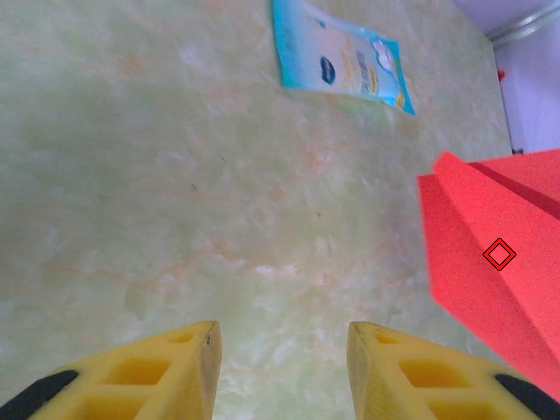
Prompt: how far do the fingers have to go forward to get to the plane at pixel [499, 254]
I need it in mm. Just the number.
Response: 116

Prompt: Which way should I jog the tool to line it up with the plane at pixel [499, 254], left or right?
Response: right

